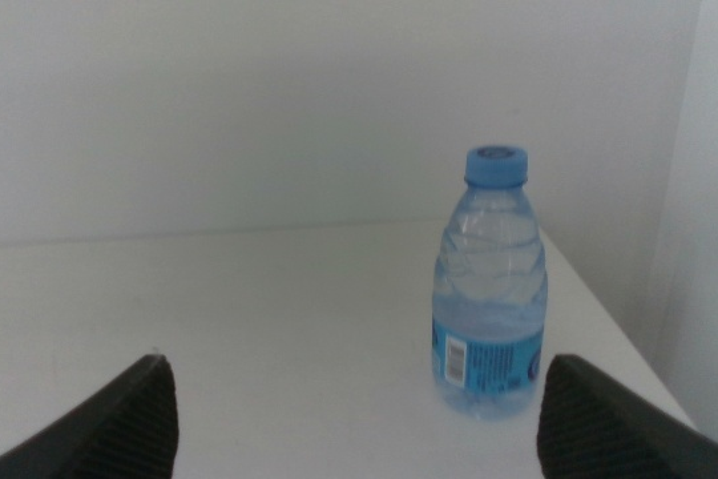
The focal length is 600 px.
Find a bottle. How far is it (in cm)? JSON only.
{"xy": [491, 284], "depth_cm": 33.5}
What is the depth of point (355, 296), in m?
0.51
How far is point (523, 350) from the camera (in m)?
0.34
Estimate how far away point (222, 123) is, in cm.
60.6
